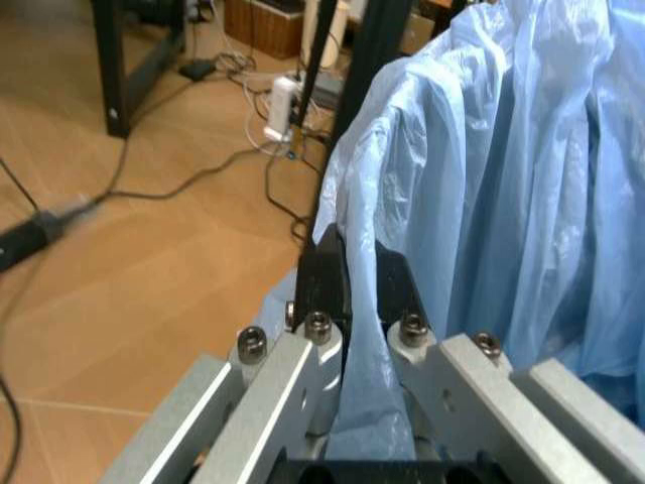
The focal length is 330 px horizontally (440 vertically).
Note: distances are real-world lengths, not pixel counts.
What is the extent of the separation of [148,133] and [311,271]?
43.35 inches

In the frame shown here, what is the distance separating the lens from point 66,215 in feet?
2.327

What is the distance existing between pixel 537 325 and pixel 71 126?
1.197 meters

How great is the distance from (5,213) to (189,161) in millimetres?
426

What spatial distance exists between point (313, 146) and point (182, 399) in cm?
121.2

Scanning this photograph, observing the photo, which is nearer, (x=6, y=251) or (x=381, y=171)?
(x=381, y=171)

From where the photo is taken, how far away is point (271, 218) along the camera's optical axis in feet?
2.985

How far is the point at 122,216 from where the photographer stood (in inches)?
30.42

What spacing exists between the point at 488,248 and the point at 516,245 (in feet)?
0.039

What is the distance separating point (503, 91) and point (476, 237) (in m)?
0.052

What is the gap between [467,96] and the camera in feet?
0.461

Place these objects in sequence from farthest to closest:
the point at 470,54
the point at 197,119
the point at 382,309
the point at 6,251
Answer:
the point at 197,119 > the point at 6,251 > the point at 470,54 > the point at 382,309

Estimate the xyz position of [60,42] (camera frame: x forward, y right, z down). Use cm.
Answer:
(127.1, -103.9, -59.9)

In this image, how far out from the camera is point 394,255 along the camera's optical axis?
0.372 ft

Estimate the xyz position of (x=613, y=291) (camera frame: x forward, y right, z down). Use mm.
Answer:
(149, 133, 16)

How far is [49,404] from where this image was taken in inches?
19.40

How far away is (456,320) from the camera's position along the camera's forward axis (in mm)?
172

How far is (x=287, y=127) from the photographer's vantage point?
3.837 ft

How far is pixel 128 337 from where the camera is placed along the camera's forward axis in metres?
0.590

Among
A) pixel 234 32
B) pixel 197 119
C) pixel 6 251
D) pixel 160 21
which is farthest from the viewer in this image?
pixel 234 32

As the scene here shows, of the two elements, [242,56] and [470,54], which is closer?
[470,54]

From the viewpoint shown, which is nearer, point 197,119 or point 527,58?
point 527,58

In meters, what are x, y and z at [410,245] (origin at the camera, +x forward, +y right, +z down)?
(0.149, 0.040, 0.000)
